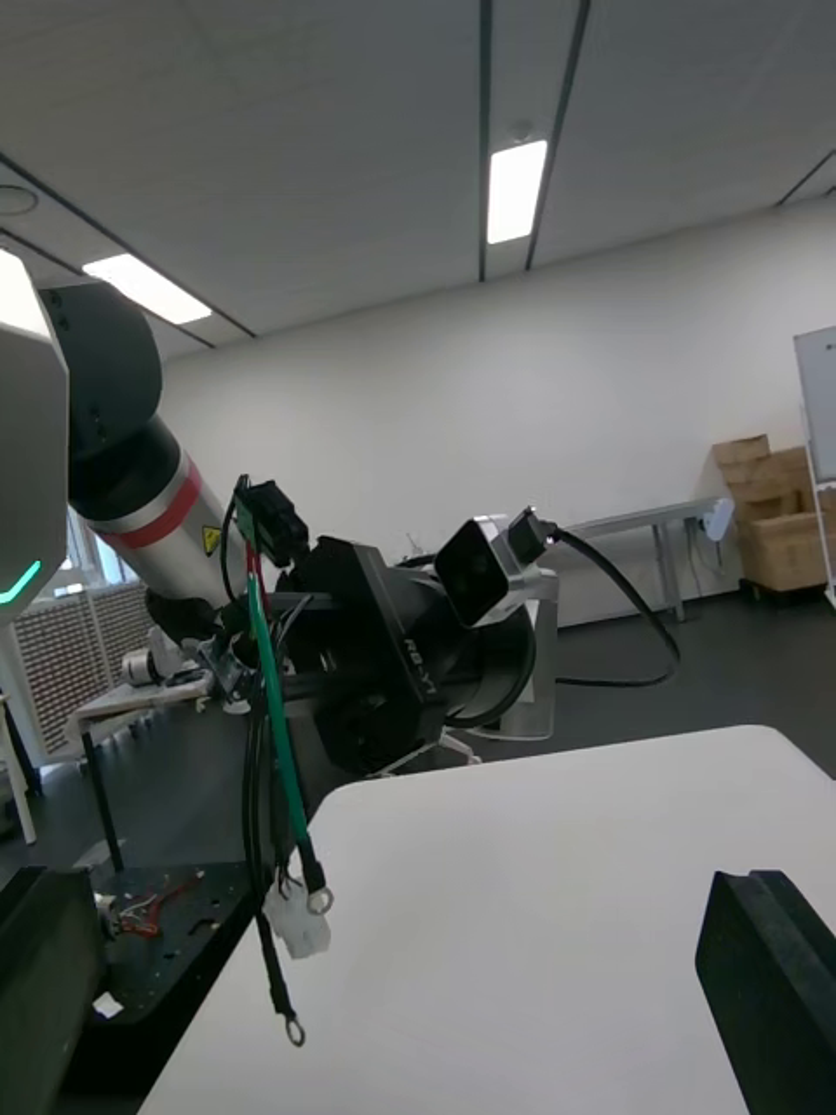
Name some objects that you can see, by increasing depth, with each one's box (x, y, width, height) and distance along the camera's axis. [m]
- grey table: [64, 671, 148, 200]; 2.420 m
- white radiator: [14, 582, 138, 179]; 4.134 m
- cardboard box: [738, 512, 89, 80]; 4.347 m
- cardboard box: [770, 446, 45, 66]; 4.451 m
- cardboard box: [719, 455, 65, 31]; 4.493 m
- cardboard box: [712, 434, 58, 35]; 4.502 m
- grey table: [570, 497, 149, 125]; 4.607 m

